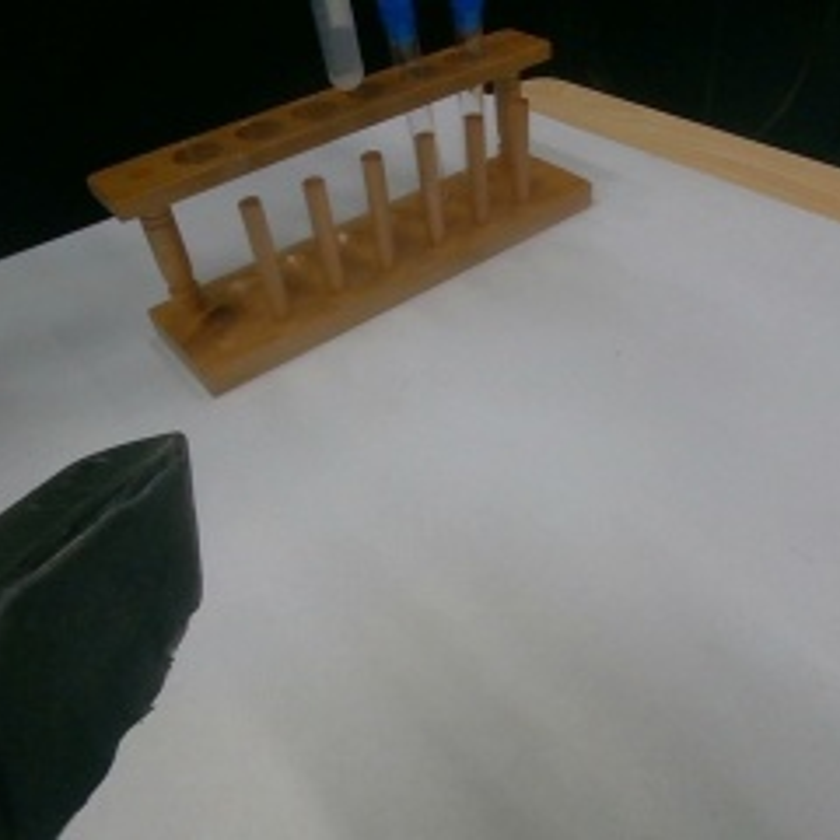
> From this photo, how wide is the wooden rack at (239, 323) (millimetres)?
102 mm
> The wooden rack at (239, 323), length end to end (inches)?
7.9 in
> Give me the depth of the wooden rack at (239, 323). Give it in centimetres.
35.6 cm
